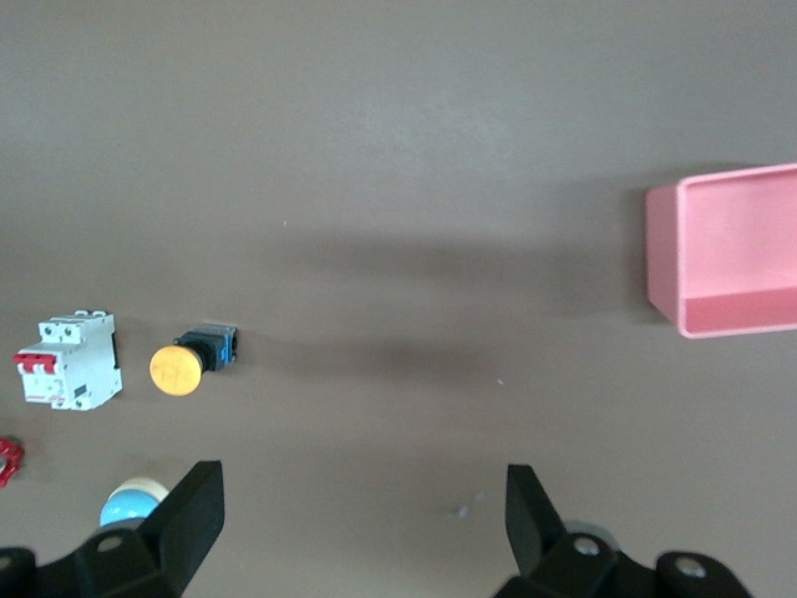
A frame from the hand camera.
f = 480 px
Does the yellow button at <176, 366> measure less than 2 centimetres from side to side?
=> no
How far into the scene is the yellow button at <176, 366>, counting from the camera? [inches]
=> around 14.1 inches
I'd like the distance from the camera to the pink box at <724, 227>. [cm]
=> around 37.7 centimetres
